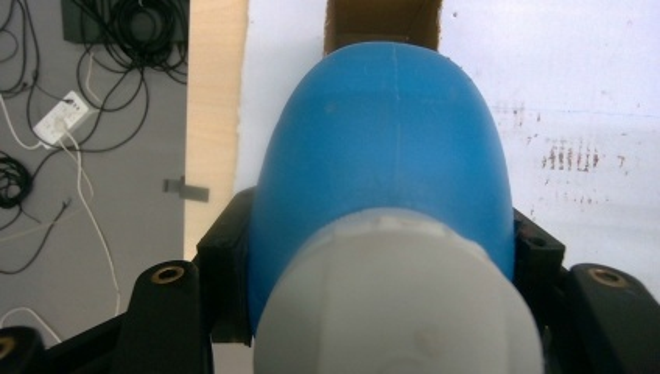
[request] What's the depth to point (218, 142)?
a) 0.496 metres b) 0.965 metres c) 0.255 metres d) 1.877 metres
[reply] a
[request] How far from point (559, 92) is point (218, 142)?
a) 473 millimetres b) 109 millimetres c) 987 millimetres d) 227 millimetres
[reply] a
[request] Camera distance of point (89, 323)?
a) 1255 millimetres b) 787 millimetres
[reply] a
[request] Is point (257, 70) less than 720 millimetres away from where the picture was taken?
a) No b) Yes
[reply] b
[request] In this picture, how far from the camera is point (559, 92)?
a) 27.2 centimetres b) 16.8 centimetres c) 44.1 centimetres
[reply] c
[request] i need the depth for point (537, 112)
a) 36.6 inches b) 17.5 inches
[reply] b
